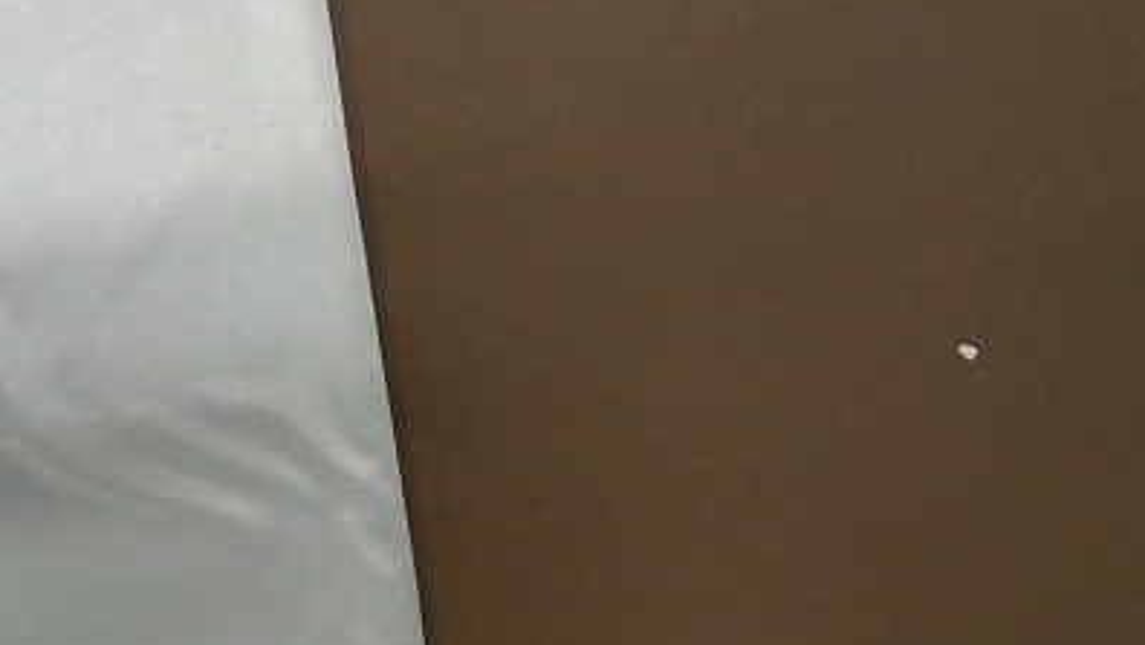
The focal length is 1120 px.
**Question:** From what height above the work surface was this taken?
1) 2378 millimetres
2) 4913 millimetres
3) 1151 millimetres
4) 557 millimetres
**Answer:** 4

